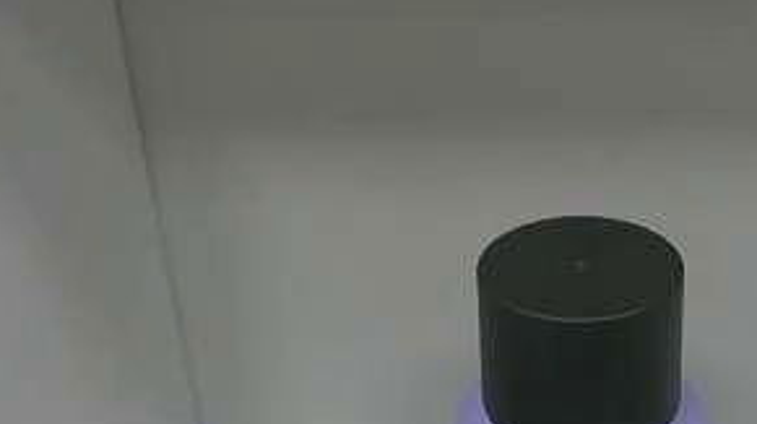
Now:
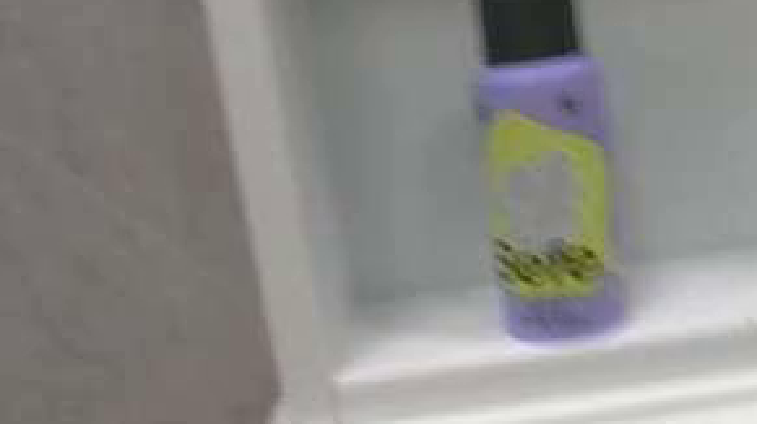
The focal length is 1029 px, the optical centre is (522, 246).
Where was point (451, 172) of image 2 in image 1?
[361, 399]
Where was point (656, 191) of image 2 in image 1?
out of view
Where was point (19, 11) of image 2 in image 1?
out of view
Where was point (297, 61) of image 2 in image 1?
[76, 294]
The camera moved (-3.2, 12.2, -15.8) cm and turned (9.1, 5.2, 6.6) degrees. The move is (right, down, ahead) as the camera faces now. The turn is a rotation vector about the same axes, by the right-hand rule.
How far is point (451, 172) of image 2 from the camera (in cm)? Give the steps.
Match in image 1: (361, 399)
Lens distortion: small
With the camera's turn undone = (361, 399) rotated by (-9.1, -5.2, -6.6) degrees = (285, 600)
Disparity in y = 600 − 172 = 428 px
Pixels from centre = 600 − 246 = 354 px
Depth = (focal length × move down − pixels from centre × move ahead) / disparity = (1029 × 12.2 − 354 × (-15.8)) / 428 = (12553.8 − (-5593.2)) / 428 = 18147 / 428 = 42.4 cm
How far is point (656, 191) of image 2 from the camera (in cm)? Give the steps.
Match in image 1: out of view, so can't triangulate
Depth ≈ 43.1 cm
